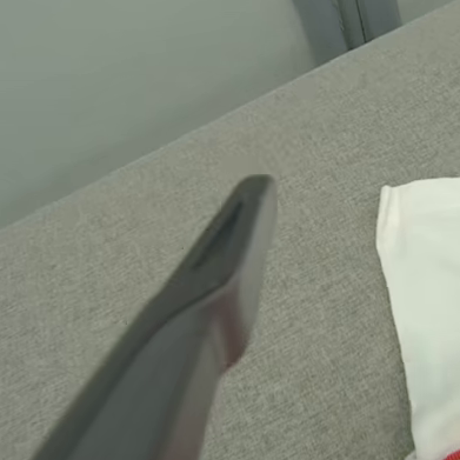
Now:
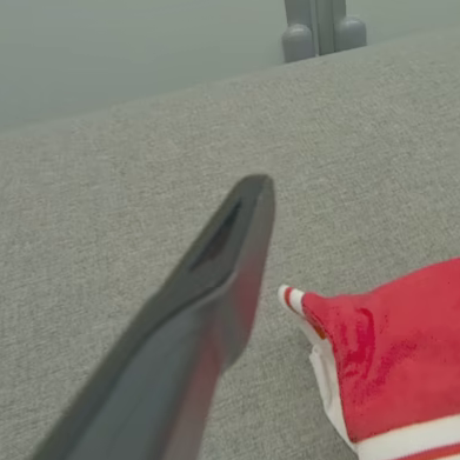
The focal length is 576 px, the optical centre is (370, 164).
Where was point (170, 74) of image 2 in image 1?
[162, 56]
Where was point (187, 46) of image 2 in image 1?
[175, 20]
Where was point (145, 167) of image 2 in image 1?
hidden
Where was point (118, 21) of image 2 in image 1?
[82, 12]
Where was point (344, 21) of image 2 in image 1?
out of view
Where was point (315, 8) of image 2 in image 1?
out of view
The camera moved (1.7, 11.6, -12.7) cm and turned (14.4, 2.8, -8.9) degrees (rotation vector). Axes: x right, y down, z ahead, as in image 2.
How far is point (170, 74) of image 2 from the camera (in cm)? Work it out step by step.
Match in image 1: (162, 56)
Lens distortion: small
Without the rotation = (162, 56) rotated by (-14.4, -2.8, 8.9) degrees = (143, 168)
Shift in y = 168 - 74 = 94 px
Pixels from centre = 168 - 164 = 4 px
Depth = (focal length · move down - pixels from centre · move ahead) / shift = (576 · 11.6 - 4 · (-12.7)) / 94 = (6681.6 - (-50.8)) / 94 = 6732.4 / 94 = 71.6 cm
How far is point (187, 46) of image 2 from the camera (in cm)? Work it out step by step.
Match in image 1: (175, 20)
Lens distortion: small
Without the rotation = (175, 20) rotated by (-14.4, -2.8, 8.9) degrees = (164, 136)
Shift in y = 136 - 46 = 90 px
Pixels from centre = 136 - 164 = -28 px
Depth = (focal length · move down - pixels from centre · move ahead) / shift = (576 · 11.6 - (-28) · (-12.7)) / 90 = (6681.6 - 355.6) / 90 = 6326 / 90 = 70.3 cm
